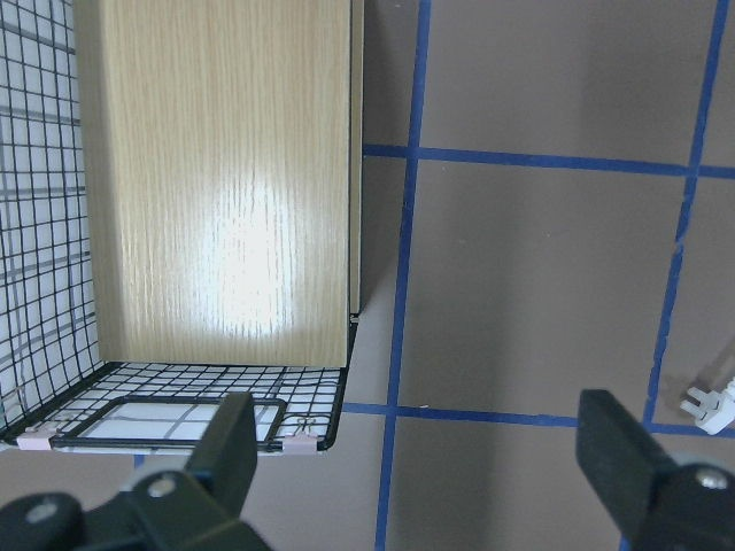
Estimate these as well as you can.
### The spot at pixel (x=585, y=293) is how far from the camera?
The camera is 0.478 m from the spot at pixel (x=585, y=293).

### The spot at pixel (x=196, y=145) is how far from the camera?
The camera is 0.403 m from the spot at pixel (x=196, y=145).

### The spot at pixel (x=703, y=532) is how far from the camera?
The camera is 0.088 m from the spot at pixel (x=703, y=532).

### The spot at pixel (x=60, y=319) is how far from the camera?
The camera is 0.416 m from the spot at pixel (x=60, y=319).

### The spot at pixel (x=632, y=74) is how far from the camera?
The camera is 0.457 m from the spot at pixel (x=632, y=74).

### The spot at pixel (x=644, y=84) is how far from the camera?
The camera is 0.458 m from the spot at pixel (x=644, y=84).

